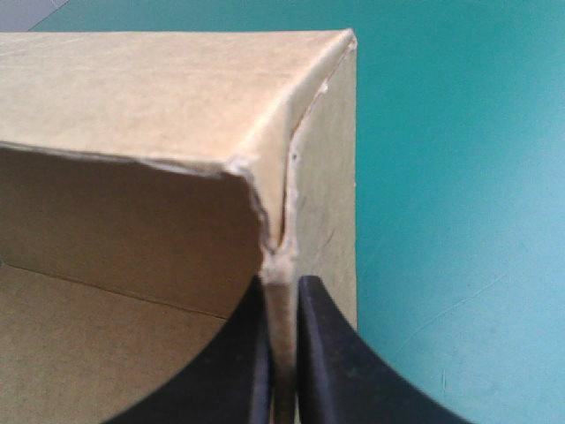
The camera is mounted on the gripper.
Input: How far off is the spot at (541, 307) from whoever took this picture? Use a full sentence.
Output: From the lens, the spot at (541, 307) is about 23.6 centimetres away.
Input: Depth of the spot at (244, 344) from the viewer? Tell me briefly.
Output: The spot at (244, 344) is at a depth of 8.3 centimetres.
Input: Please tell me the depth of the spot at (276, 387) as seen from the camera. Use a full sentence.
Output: The spot at (276, 387) lies at roughly 9.2 centimetres from the camera.
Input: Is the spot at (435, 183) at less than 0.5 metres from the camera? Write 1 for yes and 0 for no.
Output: 1
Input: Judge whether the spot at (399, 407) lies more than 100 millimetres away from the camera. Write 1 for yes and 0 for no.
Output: 0
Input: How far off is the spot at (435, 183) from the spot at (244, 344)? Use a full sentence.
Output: The vector from the spot at (244, 344) to the spot at (435, 183) has a length of 24.9 centimetres.
